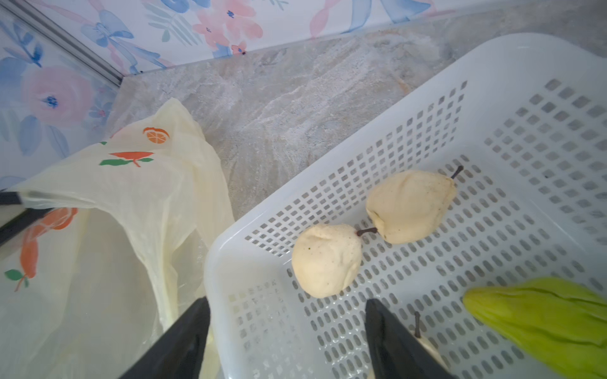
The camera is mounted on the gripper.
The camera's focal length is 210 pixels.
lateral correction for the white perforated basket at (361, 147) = right by 6.8 cm
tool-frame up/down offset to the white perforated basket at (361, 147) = up by 3.0 cm
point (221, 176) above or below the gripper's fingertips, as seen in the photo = above
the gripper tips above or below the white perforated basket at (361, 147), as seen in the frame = below
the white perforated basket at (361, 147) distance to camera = 20.6 cm
